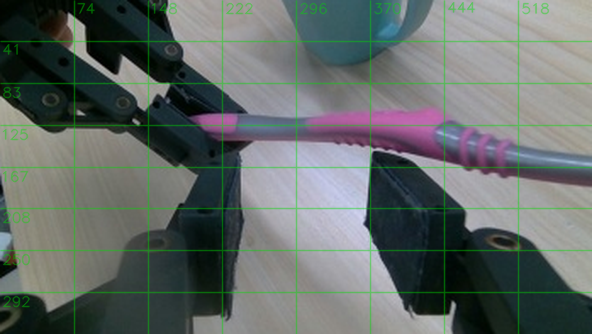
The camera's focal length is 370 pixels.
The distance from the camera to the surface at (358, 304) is 0.192 m.
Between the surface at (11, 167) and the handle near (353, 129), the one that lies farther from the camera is the surface at (11, 167).
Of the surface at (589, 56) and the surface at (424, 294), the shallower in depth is the surface at (424, 294).
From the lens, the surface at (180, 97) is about 0.150 m away.
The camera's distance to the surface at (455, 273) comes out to 0.078 m.
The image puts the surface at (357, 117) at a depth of 0.099 m.
